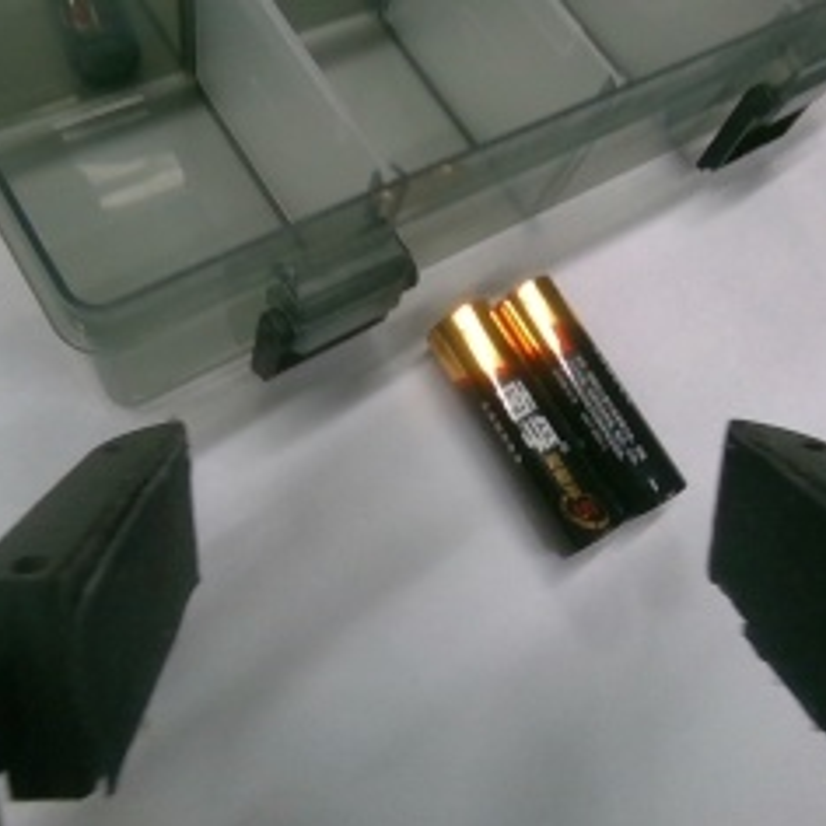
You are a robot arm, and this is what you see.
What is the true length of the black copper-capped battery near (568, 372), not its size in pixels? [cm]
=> About 4.8 centimetres.
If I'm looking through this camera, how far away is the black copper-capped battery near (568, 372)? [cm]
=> It's 14.6 centimetres away.
